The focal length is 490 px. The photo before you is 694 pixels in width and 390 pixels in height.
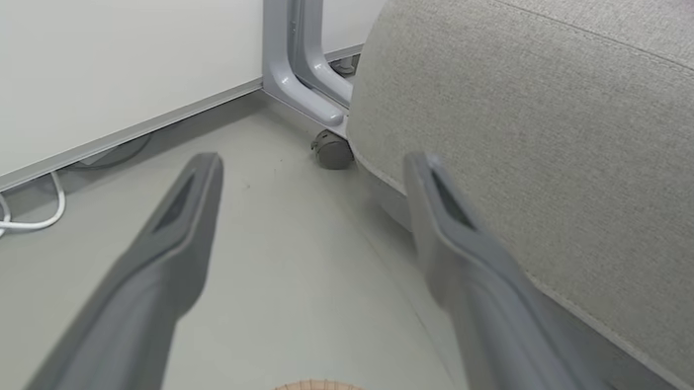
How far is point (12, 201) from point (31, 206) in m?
0.026

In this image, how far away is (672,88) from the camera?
1.053 ft

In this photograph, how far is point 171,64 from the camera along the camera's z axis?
60.9 centimetres

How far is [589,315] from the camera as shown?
16.56 inches

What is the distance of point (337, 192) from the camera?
0.689 meters

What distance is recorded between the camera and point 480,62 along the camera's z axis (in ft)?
1.309

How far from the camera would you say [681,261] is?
346 millimetres

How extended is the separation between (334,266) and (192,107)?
1.009 feet

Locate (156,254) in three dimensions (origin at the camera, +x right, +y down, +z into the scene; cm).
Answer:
(-3.1, 1.0, 7.8)

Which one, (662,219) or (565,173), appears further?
(565,173)

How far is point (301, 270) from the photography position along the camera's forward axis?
23.01 inches

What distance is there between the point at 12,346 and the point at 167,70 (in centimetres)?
35.2

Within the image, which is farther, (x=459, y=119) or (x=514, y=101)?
(x=459, y=119)

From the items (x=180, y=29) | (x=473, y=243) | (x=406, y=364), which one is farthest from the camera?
(x=180, y=29)

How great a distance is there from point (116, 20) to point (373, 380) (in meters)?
0.478

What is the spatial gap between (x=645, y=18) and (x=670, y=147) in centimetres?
10.1

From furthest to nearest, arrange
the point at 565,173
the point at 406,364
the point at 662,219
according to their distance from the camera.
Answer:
1. the point at 406,364
2. the point at 565,173
3. the point at 662,219

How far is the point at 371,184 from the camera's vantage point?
0.578m

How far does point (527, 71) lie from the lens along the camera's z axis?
1.232 feet

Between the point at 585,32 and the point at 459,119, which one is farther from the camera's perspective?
the point at 459,119

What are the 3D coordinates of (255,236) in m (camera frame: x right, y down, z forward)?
(-0.115, 0.052, 0.614)

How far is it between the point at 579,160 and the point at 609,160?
2.1 cm

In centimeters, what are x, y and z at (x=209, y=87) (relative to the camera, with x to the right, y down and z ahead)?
(-20.0, -15.6, 68.2)
